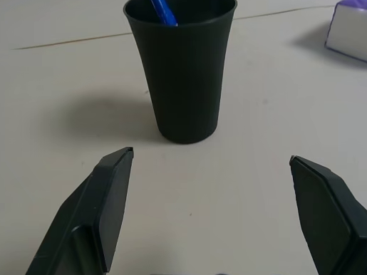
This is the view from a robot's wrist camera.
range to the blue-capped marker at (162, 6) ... 0.206 m
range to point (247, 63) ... 0.363 m
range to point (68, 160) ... 0.274 m
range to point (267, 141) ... 0.268 m
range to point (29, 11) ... 0.552 m
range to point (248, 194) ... 0.230 m
